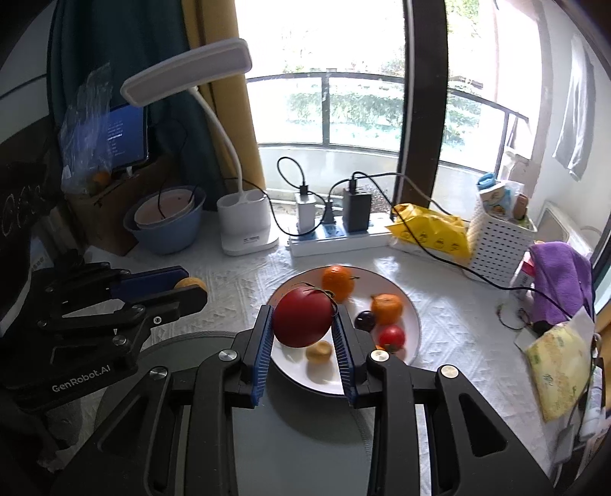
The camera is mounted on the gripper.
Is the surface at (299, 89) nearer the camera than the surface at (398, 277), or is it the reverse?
surface at (398, 277)

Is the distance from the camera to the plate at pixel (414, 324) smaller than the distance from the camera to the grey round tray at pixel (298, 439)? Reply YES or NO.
NO.

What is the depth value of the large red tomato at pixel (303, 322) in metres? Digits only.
0.11

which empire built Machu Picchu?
The Inca Empire

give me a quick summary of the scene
A black gripper is holding a round red item over a plate of small round produce on a table with a white cloth. Behind it are a desk lamp, a power strip with chargers plugged in, a white basket and other clutter. A large window looks out onto a railing and greenery.

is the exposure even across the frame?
No, the window area is blown out while the left side and the gripper are quite dark.

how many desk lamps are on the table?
One

